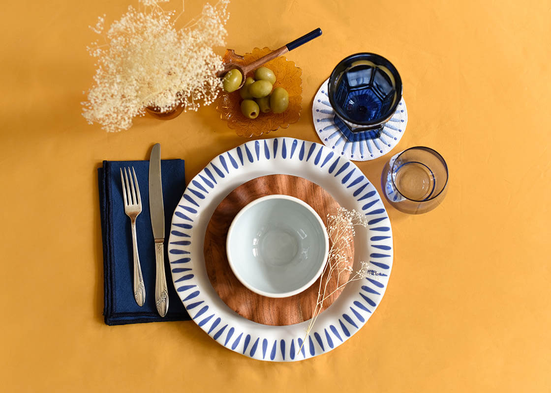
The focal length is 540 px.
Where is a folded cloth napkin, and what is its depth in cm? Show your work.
Position in the image: (122, 242)
Endpoints: (132, 323), (138, 161)
Size in pixels = √((138 - 132)² + (323 - 161)²) = 162 px
Actual size ≈ 21.3 cm
Distance from the camera = focal length · actual size / size in pixels = 540 · 21.3 / 162 = 71.0 cm
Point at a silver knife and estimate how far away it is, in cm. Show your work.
Position in the image: (157, 229)
Endpoints: (154, 146), (162, 315)
Size in pixels = √((162 - 154)² + (315 - 146)²) = 169 px
Actual size ≈ 21.8 cm
Distance from the camera = focal length · actual size / size in pixels = 540 · 21.8 / 169 = 69.7 cm
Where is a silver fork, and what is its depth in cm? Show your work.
Position in the image: (133, 214)
Endpoints: (129, 168), (141, 305)
Size in pixels = √((141 - 129)² + (305 - 168)²) = 138 px
Actual size ≈ 18.2 cm
Distance from the camera = focal length · actual size / size in pixels = 540 · 18.2 / 138 = 71.2 cm
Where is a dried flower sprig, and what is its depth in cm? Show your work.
Position in the image: (339, 259)
Endpoints: (299, 351), (354, 210)
Size in pixels = √((354 - 299)² + (351 - 210)²) = 151 px
Actual size ≈ 18.8 cm
Distance from the camera = focal length · actual size / size in pixels = 540 · 18.8 / 151 = 67.2 cm
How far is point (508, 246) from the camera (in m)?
0.753
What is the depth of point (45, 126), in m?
0.746
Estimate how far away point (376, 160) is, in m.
0.734
